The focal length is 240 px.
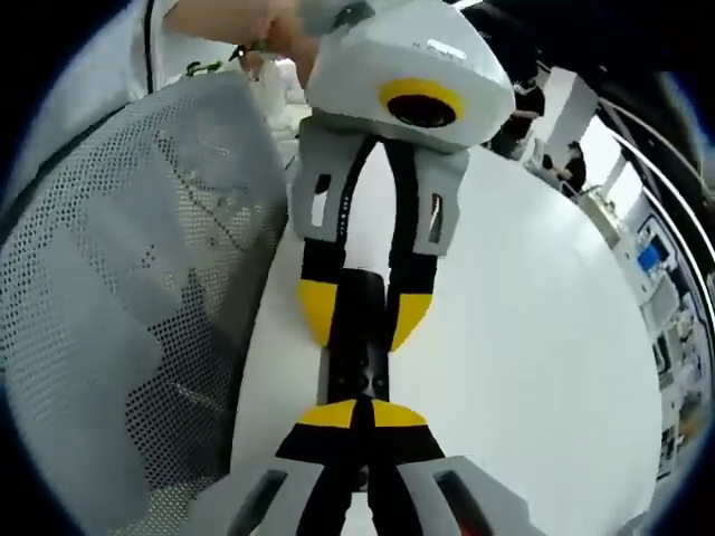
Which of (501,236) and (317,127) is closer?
(317,127)

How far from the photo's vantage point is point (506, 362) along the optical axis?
17.3 centimetres

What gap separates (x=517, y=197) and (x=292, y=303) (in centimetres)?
52.0

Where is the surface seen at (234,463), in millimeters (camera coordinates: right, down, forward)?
(-74, 107, 96)

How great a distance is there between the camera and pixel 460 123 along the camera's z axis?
64 millimetres

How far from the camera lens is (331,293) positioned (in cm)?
13.5

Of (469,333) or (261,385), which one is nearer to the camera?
(261,385)

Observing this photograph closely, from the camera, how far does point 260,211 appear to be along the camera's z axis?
20.5 centimetres

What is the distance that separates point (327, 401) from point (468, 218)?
286 mm

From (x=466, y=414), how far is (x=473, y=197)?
0.33 metres

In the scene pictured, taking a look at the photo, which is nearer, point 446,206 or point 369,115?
point 369,115

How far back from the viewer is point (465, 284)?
216 mm

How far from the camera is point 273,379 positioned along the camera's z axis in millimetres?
135

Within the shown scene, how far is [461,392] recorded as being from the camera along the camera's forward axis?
15.2 cm

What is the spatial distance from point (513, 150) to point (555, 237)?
2189 mm

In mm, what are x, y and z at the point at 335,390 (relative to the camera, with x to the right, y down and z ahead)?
(-14, 64, 133)

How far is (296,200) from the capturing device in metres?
0.12

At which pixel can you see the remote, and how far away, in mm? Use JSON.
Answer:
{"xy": [358, 357], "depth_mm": 146}
